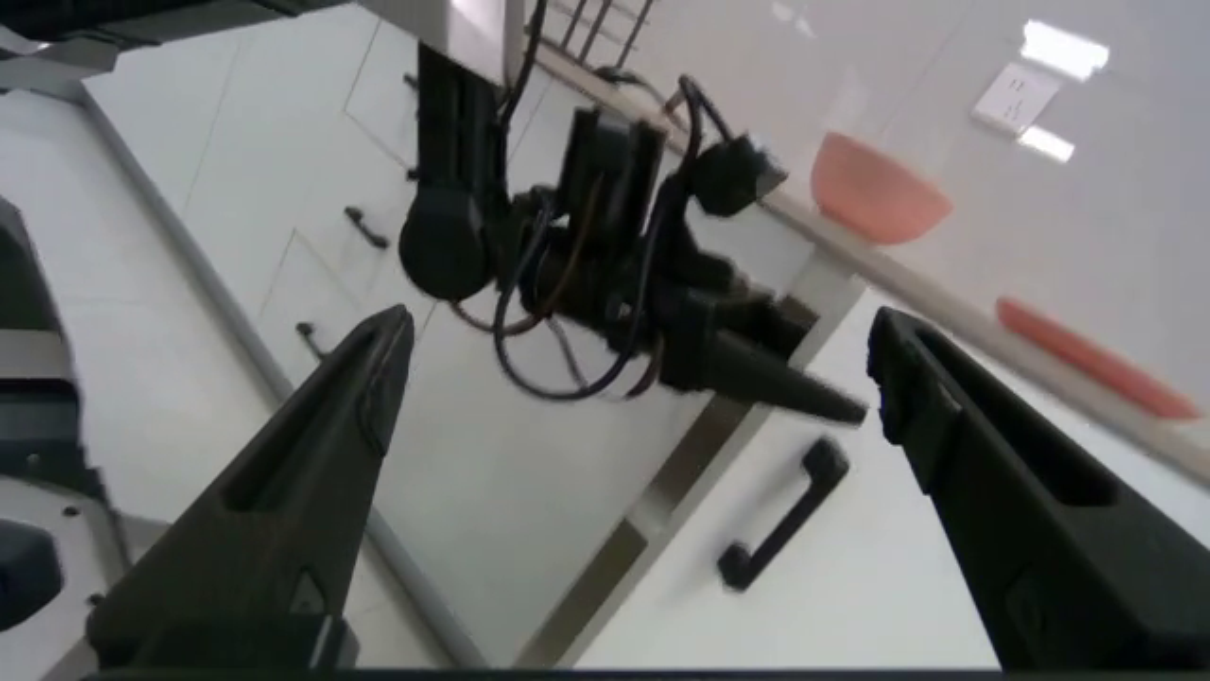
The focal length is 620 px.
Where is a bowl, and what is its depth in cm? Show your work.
Position in the image: (880, 186)
Edge pixels: (816, 162), (931, 230)
Size in pixels = √((931 − 816)² + (230 − 162)²) = 134 px
Physical size ≈ 13.3 cm
Distance = focal length × physical size / size in pixels = 620 × 13.3 / 134 = 61.5 cm
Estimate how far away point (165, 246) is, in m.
1.37
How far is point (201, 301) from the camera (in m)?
1.27
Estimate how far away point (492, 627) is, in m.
0.82
